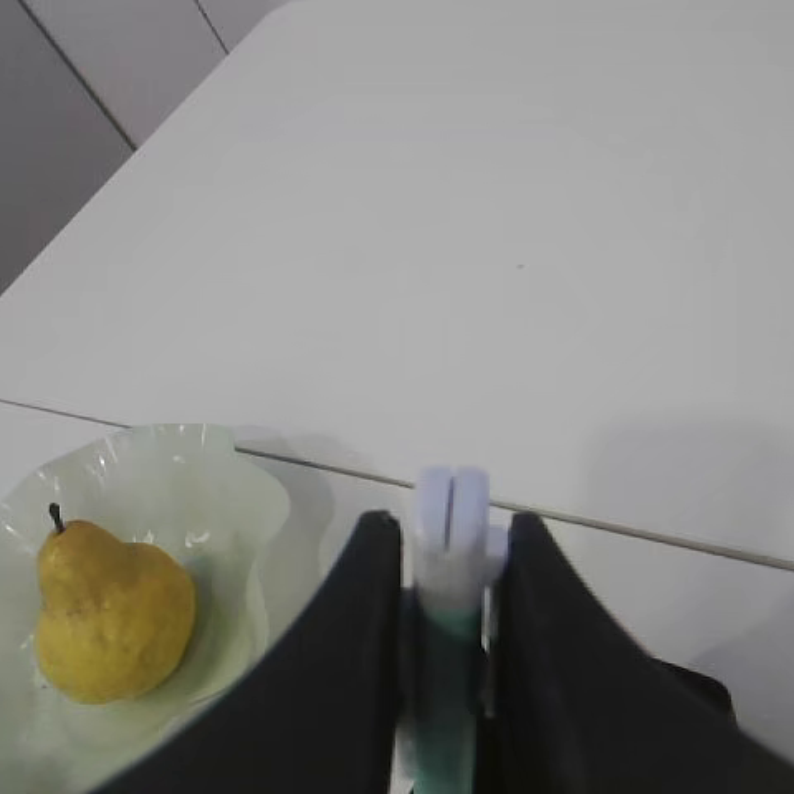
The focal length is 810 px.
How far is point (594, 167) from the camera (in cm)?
56.8
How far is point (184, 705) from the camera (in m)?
0.39
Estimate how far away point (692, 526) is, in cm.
36.5
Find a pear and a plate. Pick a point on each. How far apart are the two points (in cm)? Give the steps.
Pear: pixel (116, 619), depth ≈ 37.2 cm
Plate: pixel (172, 487), depth ≈ 45.4 cm
Difference across the image ≈ 4.8 cm
Depth difference = 45.4 - 37.2 = 8.2 cm
Straight-line distance = √(difference across the image² + depth difference²) = √(4.8² + 8.2²) = 9.5 cm
